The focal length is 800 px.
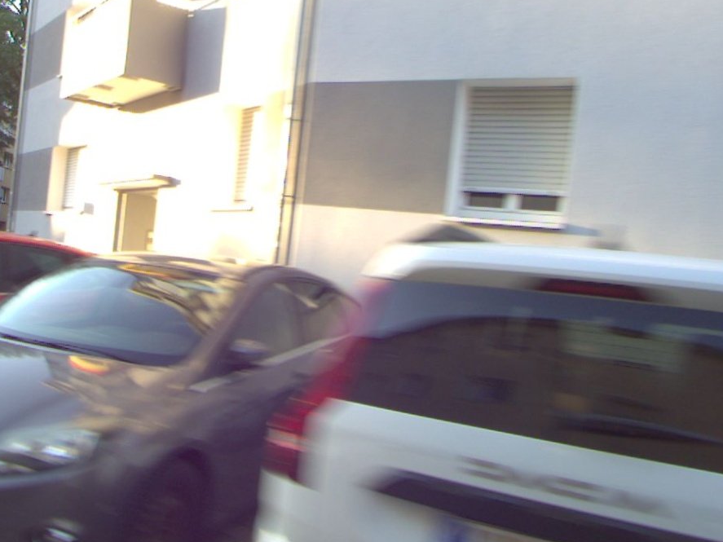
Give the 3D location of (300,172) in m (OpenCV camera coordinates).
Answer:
(-0.70, -1.06, 9.00)

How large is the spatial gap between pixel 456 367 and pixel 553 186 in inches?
187

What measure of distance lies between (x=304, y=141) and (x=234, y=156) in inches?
80.7

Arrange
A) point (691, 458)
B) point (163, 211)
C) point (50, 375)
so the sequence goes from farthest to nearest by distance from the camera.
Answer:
point (163, 211), point (50, 375), point (691, 458)

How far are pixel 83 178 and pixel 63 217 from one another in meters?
0.90

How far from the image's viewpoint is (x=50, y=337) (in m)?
3.97

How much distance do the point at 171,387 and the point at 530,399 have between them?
1.62 metres

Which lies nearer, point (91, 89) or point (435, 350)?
point (435, 350)

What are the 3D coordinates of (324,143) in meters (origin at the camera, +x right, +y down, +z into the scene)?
(-0.44, -1.35, 8.89)

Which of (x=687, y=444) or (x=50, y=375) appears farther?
(x=50, y=375)

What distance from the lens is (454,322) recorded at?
6.99 ft

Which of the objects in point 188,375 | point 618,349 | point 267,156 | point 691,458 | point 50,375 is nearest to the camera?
point 618,349

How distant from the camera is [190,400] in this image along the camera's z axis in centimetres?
356

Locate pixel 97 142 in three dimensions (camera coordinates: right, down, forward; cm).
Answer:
(-480, -227, 1410)

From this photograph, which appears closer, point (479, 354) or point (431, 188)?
point (479, 354)

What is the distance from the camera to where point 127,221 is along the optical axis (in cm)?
1318

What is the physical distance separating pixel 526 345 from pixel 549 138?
261 inches

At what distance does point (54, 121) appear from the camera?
16240 millimetres

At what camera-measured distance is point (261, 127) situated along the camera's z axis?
382 inches

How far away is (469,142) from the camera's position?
28.5ft

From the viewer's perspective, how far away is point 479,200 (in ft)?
29.2

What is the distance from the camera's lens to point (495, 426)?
3655mm

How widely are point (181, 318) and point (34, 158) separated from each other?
42.7 feet
